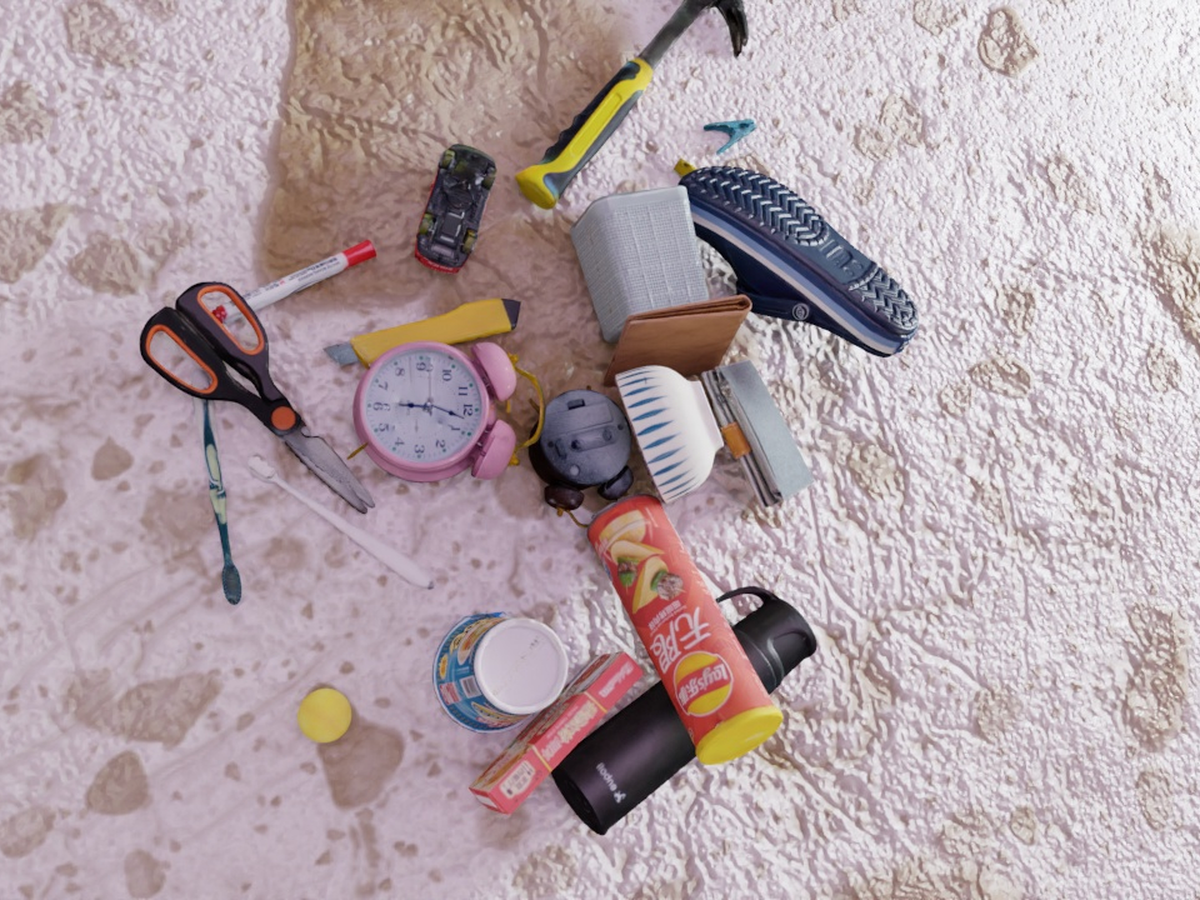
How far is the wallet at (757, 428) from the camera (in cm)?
101.3
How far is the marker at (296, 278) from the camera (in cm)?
95.4
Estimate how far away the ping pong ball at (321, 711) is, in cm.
87.3
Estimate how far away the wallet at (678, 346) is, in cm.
99.7
